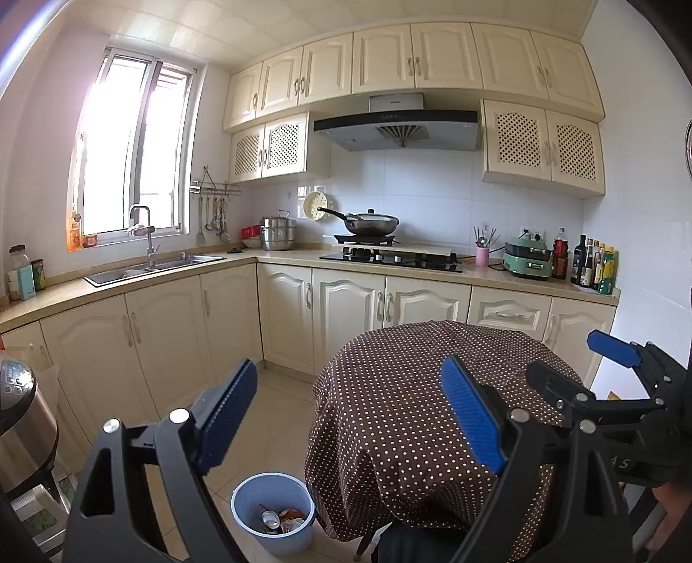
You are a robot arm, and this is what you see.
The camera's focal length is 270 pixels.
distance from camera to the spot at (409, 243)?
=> 172.4 centimeters
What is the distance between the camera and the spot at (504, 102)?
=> 101.0 centimeters
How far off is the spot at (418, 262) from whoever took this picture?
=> 142.4 centimeters
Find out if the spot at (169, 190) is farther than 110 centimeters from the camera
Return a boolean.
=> true
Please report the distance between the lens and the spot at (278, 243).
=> 185.2 centimeters
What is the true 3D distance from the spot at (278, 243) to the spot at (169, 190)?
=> 95.8 centimeters
